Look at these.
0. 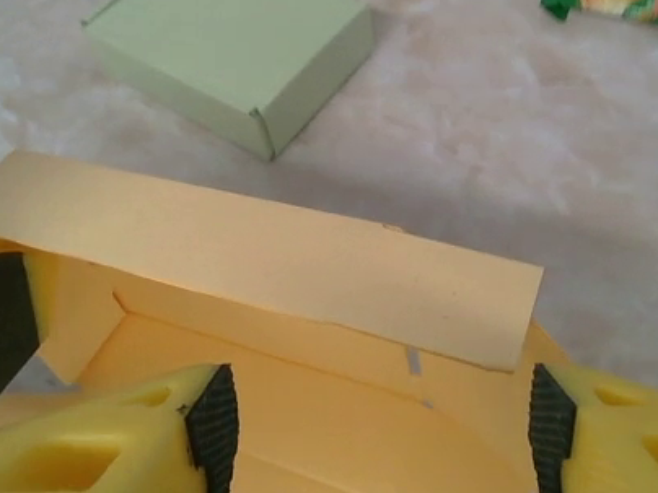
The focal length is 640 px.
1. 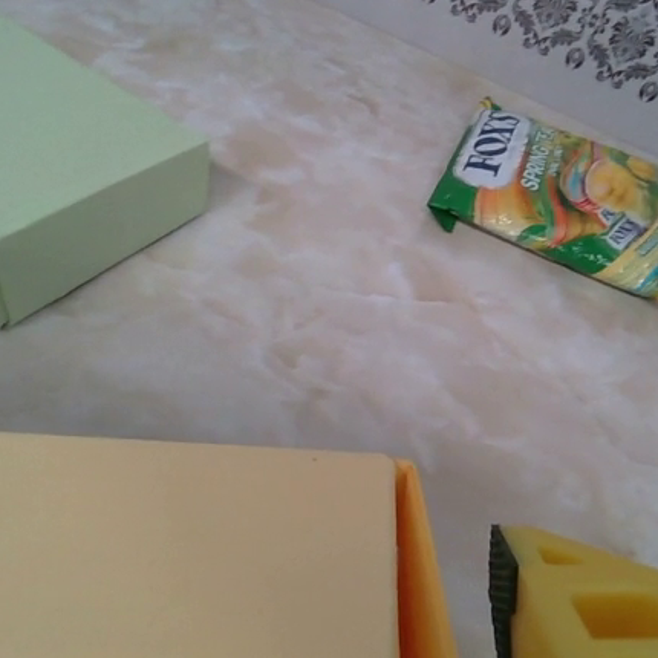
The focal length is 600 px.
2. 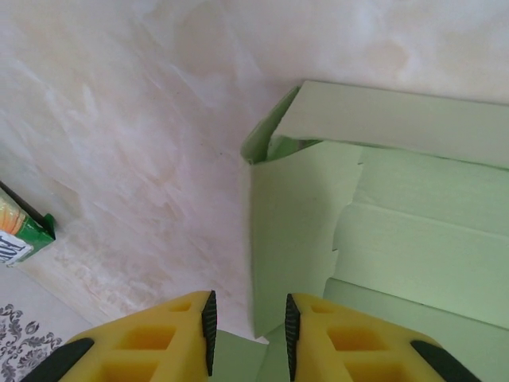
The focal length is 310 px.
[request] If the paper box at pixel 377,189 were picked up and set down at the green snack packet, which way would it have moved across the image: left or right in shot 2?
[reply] left
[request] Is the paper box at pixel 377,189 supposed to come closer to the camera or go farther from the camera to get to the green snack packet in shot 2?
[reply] farther
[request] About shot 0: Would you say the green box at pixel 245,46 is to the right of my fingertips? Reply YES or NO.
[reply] NO
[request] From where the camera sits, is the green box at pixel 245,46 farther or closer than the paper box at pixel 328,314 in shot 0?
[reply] farther
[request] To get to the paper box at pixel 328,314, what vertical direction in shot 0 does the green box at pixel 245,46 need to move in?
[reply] down
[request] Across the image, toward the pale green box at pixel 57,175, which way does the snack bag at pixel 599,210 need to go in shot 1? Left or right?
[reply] left
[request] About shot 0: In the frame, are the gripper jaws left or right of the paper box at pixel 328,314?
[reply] right
